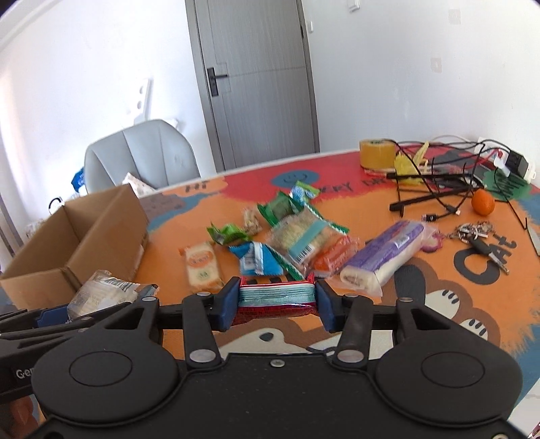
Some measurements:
### I'd like the distance from the camera to pixel (205, 128). In mm, please. Number only.
1792

### Is pixel (256, 304) set back farther from the camera than pixel (263, 210)? True or false?
false

### Give me the depth of pixel (167, 184). In mm, please. Number only.
975

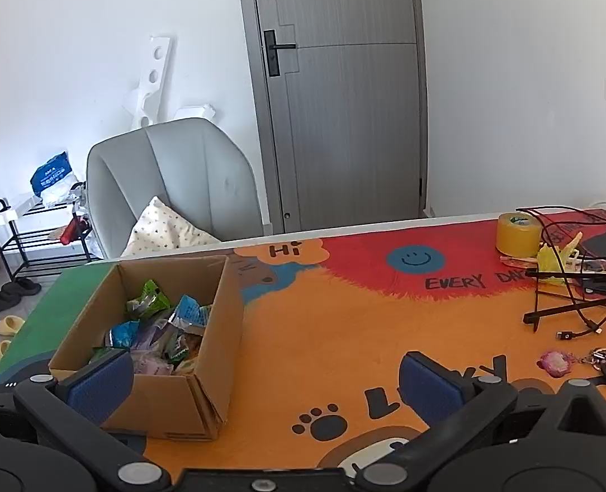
### I'd like the distance from the camera to pixel (504, 19). In mm, please. Number only.
1097

### Is pixel (204, 126) set back farther from the camera than pixel (531, 266)? True or false?
true

### Give me the depth of pixel (140, 125). In mm, please. Number only.
1836

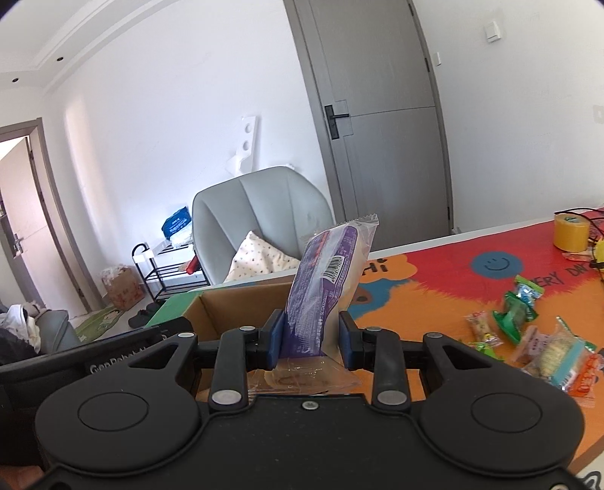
### I'd like the distance from the camera to pixel (90, 322). In mm, please. Number only.
2023

### Is pixel (153, 182) set back farther from the camera than pixel (283, 388)? True or false?
true

### Give me the depth of pixel (471, 173). In mm, please. Number only.
1431

